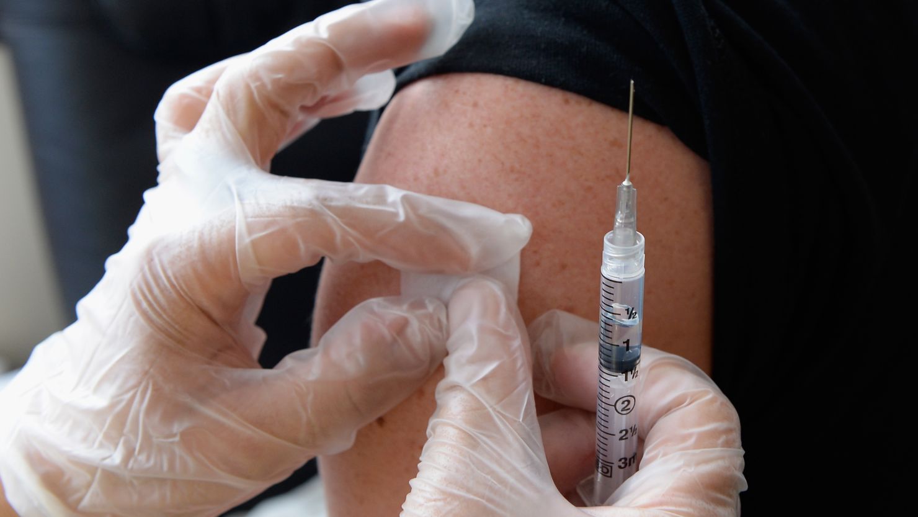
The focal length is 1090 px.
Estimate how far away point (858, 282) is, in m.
0.348
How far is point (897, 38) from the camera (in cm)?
35.4
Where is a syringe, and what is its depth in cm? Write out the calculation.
Position in the image: (618, 346)
Edges: (603, 503), (632, 80)
Apparent size = sqrt((632 - 603)**2 + (503 - 80)**2) = 424 px
Real size ~ 11.5 cm
Depth = focal length * real size / apparent size = 1090 * 11.5 / 424 = 29.6 cm
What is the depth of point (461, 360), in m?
0.314
